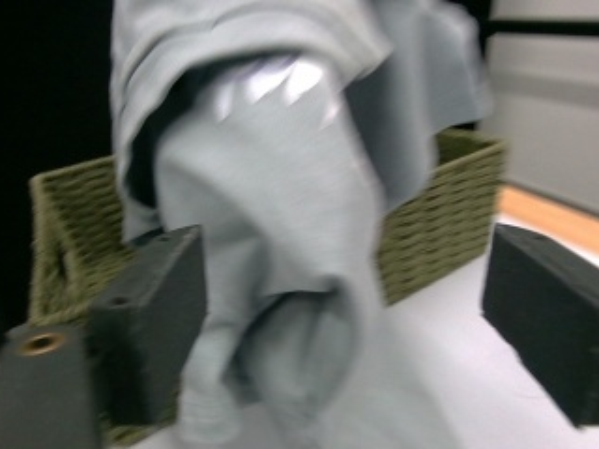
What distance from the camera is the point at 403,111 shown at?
209 mm

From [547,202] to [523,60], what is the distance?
1161mm

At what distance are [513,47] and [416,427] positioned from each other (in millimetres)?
1552

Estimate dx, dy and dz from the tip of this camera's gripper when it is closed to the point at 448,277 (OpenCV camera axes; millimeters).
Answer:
(132, 45, 276)

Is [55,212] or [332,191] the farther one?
[55,212]

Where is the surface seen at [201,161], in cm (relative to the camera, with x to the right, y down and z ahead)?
(-3.4, -2.2, 14.4)

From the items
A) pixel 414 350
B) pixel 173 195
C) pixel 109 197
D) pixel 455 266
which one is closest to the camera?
pixel 173 195

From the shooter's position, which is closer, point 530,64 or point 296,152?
point 296,152

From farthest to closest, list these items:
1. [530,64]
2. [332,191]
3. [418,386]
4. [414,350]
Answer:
[530,64] → [414,350] → [418,386] → [332,191]

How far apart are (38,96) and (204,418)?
86.4cm

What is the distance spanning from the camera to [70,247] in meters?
0.429

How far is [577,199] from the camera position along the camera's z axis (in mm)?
1394

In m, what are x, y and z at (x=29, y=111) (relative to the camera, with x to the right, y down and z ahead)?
(-0.537, -0.225, 0.817)

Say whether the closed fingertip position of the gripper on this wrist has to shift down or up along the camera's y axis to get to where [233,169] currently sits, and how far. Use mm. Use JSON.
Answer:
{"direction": "up", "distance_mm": 25}

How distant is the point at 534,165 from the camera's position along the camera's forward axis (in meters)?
1.488

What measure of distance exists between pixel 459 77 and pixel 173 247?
196 millimetres

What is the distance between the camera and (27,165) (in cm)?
85.3

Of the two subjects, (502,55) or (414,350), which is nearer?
(414,350)

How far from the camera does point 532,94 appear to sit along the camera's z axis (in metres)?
1.416

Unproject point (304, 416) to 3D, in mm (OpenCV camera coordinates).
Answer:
(2, 79, 166)

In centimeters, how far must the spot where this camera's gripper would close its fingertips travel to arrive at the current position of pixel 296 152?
3.8

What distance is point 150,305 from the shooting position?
0.070m

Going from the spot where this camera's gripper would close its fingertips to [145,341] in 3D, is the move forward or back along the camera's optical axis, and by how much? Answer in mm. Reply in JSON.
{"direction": "back", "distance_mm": 44}

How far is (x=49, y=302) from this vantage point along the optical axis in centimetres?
26.5

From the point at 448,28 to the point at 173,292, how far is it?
0.668ft

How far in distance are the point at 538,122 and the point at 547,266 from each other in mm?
1617

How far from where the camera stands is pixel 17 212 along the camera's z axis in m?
0.877
